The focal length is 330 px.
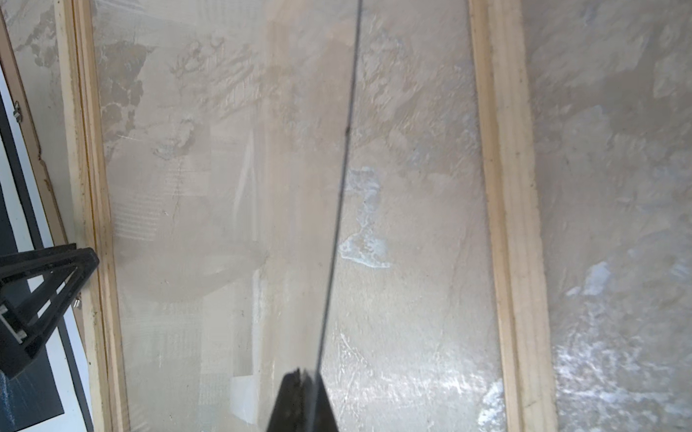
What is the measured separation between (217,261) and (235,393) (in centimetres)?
9.3

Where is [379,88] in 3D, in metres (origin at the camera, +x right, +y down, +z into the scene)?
(0.018, -0.071, 0.200)

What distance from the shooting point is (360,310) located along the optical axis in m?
0.212

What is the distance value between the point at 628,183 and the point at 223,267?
235 mm

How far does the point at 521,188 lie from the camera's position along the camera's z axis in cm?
18.3

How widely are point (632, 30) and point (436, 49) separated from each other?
83mm

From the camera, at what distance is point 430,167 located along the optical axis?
19.5 centimetres

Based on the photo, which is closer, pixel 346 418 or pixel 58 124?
pixel 346 418

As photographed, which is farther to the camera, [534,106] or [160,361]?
[160,361]

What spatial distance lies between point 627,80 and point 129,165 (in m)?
0.325

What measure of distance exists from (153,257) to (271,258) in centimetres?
11.3

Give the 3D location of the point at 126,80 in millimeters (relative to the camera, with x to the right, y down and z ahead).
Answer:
(-186, -108, 256)

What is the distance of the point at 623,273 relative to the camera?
0.574 ft

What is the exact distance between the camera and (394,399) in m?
0.210

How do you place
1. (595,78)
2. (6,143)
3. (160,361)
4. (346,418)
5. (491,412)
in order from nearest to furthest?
(595,78), (491,412), (346,418), (160,361), (6,143)

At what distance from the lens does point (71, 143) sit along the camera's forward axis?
268 mm

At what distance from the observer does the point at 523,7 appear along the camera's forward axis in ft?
0.583

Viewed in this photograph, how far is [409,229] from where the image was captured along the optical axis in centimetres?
20.0

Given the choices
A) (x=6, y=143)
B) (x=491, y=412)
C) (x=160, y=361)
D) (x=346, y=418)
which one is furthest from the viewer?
(x=6, y=143)

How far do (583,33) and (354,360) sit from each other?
0.202m

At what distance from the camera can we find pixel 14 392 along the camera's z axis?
327 millimetres

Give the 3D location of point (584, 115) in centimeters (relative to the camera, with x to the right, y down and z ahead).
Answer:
(11.1, -4.5, 17.4)

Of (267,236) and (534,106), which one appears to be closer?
(534,106)
